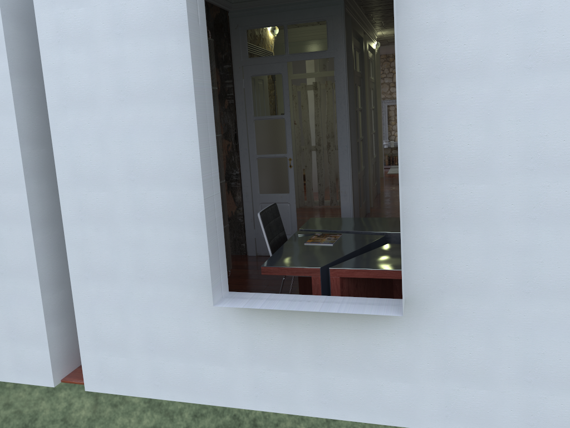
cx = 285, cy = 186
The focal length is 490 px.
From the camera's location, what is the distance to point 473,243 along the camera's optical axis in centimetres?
232

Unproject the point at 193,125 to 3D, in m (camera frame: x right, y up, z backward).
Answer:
(-0.49, 0.32, -2.62)

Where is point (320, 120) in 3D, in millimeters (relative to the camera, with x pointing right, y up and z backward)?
(590, 1096, -8226)

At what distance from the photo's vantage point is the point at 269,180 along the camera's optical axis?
5.63 metres

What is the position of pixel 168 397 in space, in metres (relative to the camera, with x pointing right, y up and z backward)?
(-0.70, -1.26, -2.95)

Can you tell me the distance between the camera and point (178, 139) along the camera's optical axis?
8.72ft

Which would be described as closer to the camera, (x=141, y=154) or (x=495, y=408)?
(x=495, y=408)

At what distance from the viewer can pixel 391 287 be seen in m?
3.52

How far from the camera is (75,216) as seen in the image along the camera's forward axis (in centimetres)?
292

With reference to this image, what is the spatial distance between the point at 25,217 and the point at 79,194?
438mm

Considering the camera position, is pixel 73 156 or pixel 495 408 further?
pixel 73 156

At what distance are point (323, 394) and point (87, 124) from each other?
1.99 meters

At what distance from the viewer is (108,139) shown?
2777 millimetres

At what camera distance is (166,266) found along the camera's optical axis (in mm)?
2805

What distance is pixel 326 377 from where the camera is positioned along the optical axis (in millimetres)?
2641

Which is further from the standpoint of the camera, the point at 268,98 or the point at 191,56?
the point at 268,98

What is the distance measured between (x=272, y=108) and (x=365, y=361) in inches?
136

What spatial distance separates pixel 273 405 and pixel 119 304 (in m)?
1.07

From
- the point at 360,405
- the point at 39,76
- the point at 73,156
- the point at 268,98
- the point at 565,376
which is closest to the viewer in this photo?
the point at 565,376

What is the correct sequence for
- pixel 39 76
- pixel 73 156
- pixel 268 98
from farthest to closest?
pixel 268 98 → pixel 39 76 → pixel 73 156

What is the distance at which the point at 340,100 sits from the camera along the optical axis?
523cm

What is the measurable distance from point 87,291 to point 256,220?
289cm

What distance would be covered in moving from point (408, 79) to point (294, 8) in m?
3.29
